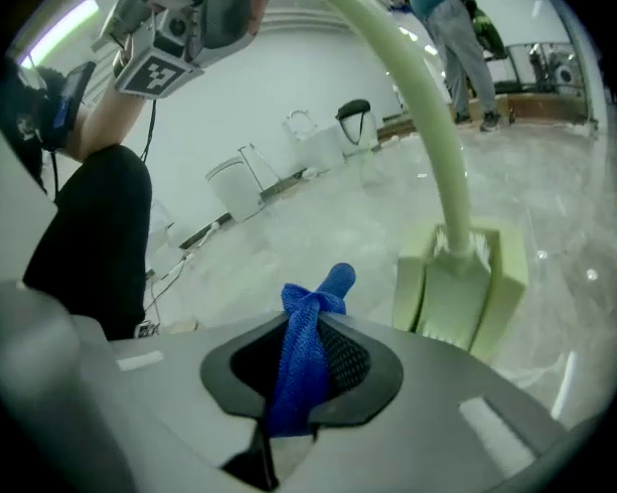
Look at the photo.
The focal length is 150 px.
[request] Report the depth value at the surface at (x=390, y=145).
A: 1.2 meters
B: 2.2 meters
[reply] A: 1.2 meters
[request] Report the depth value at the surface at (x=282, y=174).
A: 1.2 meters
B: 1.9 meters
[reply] B: 1.9 meters
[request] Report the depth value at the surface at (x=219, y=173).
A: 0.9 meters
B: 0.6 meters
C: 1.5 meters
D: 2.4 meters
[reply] A: 0.9 meters
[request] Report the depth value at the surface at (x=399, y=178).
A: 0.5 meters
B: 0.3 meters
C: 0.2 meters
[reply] A: 0.5 meters
